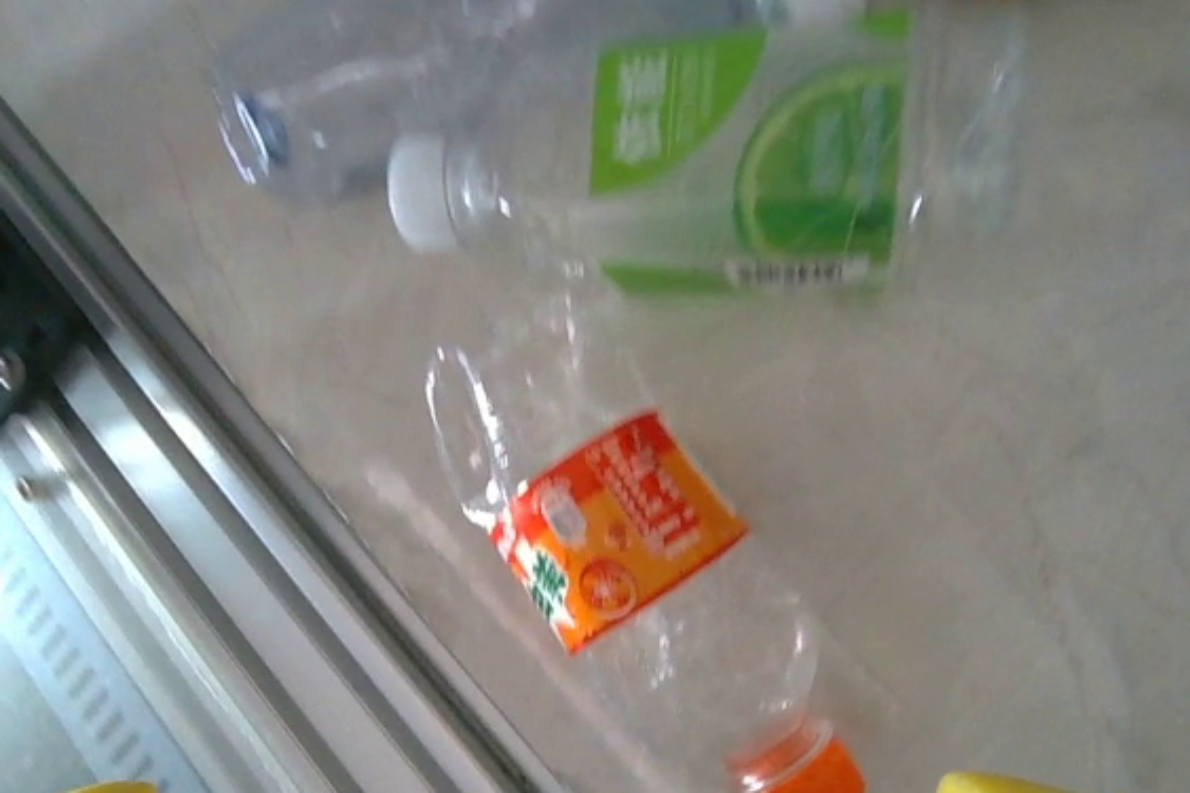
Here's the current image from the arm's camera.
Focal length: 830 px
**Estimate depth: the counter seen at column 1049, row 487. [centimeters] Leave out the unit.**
21.6

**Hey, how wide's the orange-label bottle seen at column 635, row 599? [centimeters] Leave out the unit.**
5.3

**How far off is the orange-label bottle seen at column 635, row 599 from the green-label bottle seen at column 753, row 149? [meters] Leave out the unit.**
0.108

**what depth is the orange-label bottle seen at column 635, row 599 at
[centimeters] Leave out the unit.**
19.7

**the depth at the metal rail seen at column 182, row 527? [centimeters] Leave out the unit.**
31.2

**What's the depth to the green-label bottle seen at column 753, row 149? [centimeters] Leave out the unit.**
19.1

